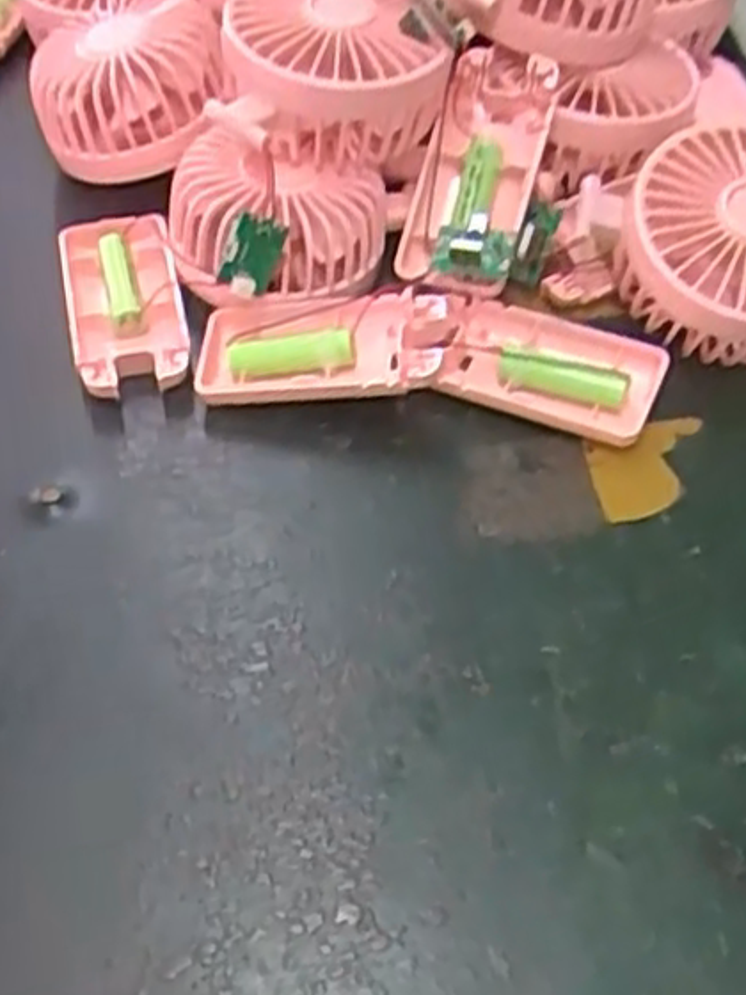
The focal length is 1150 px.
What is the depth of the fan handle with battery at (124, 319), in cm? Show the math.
Opposite edges: (88, 222), (118, 399)
Actual size: about 7.3 cm
Apparent size = sqrt((118 - 88)^2 + (399 - 222)^2) = 180 px
Distance from the camera = focal length * actual size / apparent size = 1150 * 7.3 / 180 = 46.6 cm
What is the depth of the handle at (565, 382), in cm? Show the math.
Opposite edges: (454, 337), (655, 402)
Actual size: about 8.1 cm
Apparent size = sqrt((655 - 454)^2 + (402 - 337)^2) = 211 px
Distance from the camera = focal length * actual size / apparent size = 1150 * 8.1 / 211 = 44.1 cm
